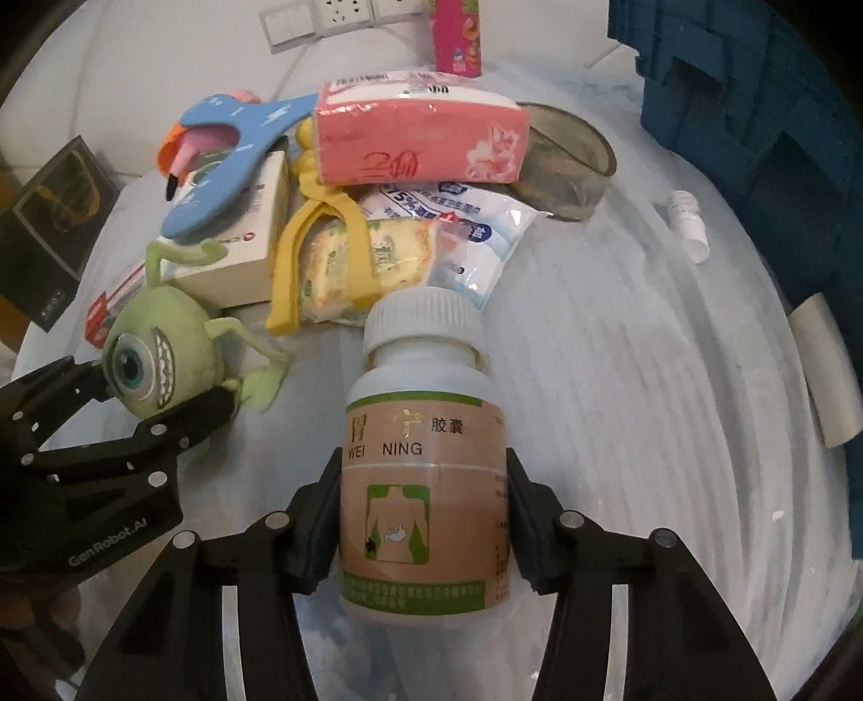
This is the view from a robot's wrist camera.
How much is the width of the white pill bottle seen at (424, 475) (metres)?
roughly 0.047m

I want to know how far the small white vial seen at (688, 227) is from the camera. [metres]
roughly 0.146m

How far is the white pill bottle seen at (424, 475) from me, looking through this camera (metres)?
roughly 0.080m

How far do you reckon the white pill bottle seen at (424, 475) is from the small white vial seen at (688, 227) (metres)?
roughly 0.214m

